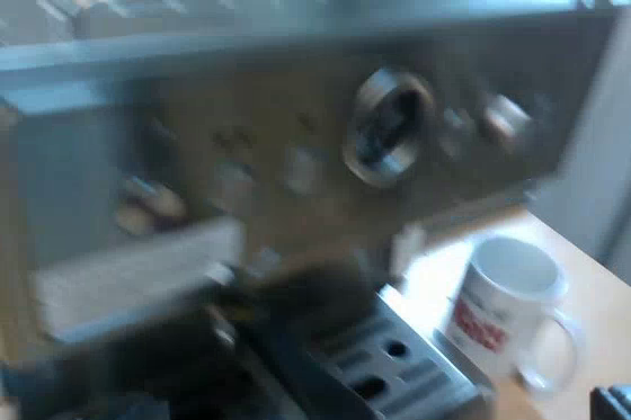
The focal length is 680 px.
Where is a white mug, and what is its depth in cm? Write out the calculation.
Pixel: (507, 293)
Edge pixels: (501, 374), (545, 253)
Size in pixels = √((545 - 501)² + (374 - 253)²) = 129 px
Actual size ≈ 10.9 cm
Depth = focal length · actual size / size in pixels = 680 · 10.9 / 129 = 57.5 cm
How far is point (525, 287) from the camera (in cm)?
59.5
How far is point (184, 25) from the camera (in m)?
0.196
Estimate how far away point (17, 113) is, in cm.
16.8
